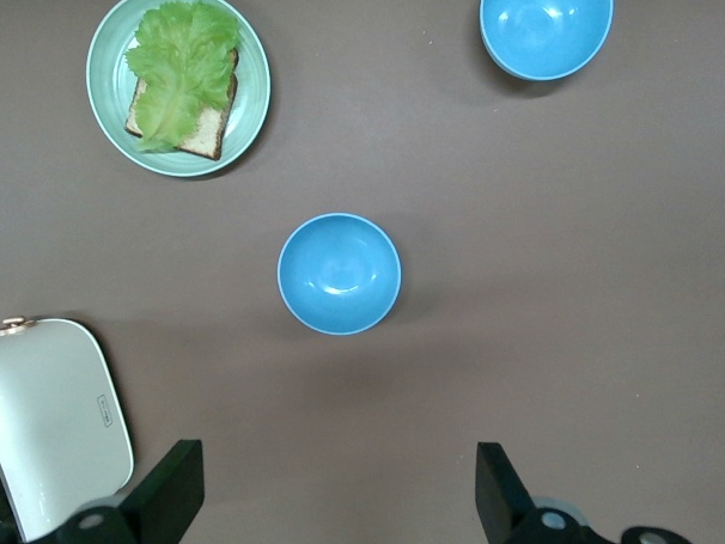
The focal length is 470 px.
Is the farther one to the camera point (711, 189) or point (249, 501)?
point (249, 501)

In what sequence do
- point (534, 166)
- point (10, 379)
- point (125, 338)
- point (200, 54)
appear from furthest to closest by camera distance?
point (125, 338) > point (534, 166) > point (200, 54) > point (10, 379)

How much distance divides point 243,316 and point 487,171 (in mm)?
342

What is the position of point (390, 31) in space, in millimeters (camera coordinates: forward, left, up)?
(525, -32, 272)

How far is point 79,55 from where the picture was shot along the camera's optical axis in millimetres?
538

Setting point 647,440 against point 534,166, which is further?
point 647,440

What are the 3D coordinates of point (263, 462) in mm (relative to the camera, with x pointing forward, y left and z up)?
(601, 128, -248)

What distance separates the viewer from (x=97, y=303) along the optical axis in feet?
1.894

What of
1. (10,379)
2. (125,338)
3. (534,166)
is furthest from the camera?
(125,338)

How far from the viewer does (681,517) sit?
59.8 centimetres

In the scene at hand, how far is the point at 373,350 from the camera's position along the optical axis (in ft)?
1.892

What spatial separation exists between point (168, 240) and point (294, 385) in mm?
236

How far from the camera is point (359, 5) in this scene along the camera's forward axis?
52.2 cm

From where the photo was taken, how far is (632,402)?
578 mm

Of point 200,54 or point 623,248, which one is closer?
point 200,54

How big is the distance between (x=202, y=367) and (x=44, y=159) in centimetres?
31.1

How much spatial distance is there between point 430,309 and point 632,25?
0.396 m

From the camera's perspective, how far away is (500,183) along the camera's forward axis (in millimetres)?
545

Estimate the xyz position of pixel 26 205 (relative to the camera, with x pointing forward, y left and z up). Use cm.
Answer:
(56.2, 40.4, 8.1)

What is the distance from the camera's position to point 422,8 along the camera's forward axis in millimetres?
521

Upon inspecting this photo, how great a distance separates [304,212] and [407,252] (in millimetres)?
132

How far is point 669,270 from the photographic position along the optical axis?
55.3 cm

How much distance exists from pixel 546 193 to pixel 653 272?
0.166 metres
